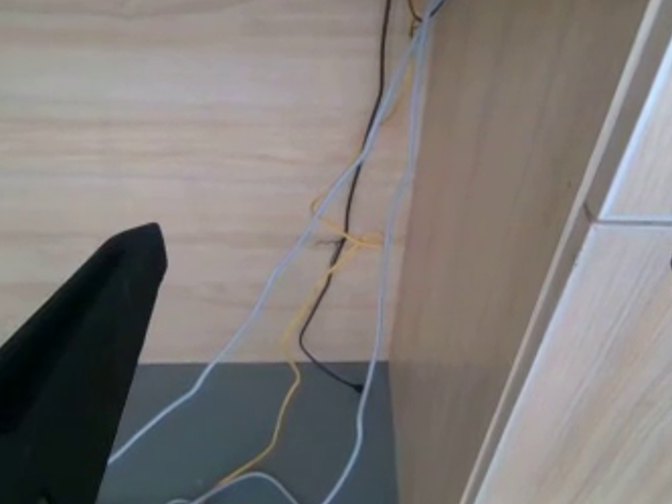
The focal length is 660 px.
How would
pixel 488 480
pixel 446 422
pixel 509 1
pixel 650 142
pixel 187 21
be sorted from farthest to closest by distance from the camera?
pixel 187 21 → pixel 446 422 → pixel 488 480 → pixel 509 1 → pixel 650 142

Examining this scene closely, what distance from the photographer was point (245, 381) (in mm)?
1306

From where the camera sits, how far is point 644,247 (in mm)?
400

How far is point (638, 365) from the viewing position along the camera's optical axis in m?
0.477

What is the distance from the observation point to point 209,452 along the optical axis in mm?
1221

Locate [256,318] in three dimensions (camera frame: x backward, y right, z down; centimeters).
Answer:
(-125.2, -14.2, 12.6)

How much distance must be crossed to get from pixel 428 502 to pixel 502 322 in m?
0.415

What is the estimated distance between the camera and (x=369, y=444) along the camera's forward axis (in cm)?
122.0

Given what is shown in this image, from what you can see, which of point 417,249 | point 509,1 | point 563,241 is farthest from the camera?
point 417,249

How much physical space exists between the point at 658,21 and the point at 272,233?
83.0cm

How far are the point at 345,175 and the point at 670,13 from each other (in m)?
0.721

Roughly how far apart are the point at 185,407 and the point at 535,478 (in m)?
0.821

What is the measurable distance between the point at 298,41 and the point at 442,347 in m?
0.423

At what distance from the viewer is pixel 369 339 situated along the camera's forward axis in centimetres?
127.9

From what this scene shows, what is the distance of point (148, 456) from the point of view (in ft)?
3.999

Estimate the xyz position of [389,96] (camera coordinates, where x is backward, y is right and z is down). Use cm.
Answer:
(-90.7, 7.4, -20.3)

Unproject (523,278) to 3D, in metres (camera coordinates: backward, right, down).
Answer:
(-0.508, 0.143, 0.021)

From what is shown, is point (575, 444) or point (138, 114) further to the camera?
point (138, 114)

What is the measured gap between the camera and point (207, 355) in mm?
1329

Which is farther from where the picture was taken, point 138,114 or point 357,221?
point 357,221

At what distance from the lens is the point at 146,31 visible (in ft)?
2.872

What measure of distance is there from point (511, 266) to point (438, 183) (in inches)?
12.08
